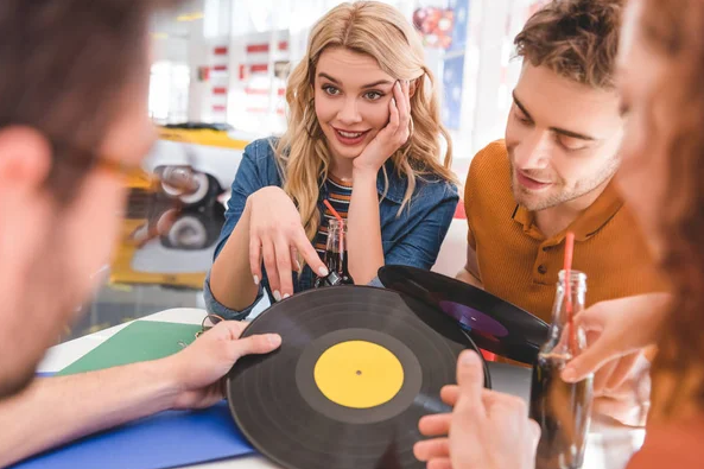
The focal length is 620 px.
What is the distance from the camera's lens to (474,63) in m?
2.82

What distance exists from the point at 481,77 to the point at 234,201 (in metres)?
1.61

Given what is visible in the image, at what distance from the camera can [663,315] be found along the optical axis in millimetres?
436

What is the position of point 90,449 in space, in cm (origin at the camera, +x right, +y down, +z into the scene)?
(-28, 23, 67)

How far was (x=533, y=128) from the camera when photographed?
1.02 metres

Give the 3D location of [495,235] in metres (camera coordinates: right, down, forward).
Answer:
(0.30, 0.00, 1.32)

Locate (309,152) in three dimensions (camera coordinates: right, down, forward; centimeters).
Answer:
(-11, -21, 158)

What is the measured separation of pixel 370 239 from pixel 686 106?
106 centimetres

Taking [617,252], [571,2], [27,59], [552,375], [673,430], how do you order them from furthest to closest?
1. [617,252]
2. [571,2]
3. [552,375]
4. [673,430]
5. [27,59]

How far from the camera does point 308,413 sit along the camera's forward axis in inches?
26.6

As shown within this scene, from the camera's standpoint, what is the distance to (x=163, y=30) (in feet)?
1.11

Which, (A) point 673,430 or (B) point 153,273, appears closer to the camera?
(A) point 673,430

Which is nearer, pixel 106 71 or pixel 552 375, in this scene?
pixel 106 71

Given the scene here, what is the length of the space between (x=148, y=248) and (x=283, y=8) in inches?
71.9

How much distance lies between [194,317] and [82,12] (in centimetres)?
88

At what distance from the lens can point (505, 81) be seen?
2.74m

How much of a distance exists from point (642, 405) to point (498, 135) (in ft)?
7.06

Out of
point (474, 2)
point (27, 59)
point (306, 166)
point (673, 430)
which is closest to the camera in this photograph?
point (27, 59)

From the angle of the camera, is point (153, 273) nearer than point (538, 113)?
No

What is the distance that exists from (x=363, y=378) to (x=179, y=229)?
2040mm

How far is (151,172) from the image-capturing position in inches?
16.3

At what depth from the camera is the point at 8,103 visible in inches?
11.3

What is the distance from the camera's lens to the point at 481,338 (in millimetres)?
828
